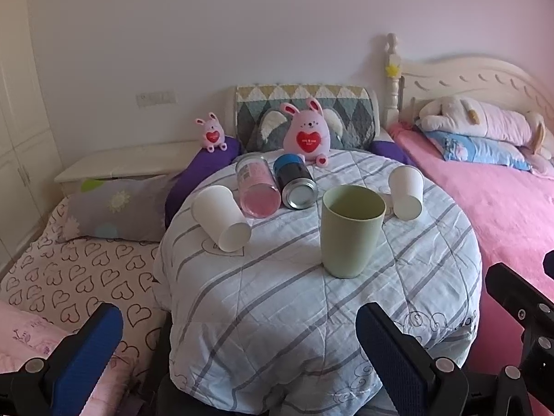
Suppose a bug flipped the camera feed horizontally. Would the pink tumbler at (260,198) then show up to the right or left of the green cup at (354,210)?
Right.
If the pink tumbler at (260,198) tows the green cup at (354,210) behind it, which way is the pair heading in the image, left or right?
Left.
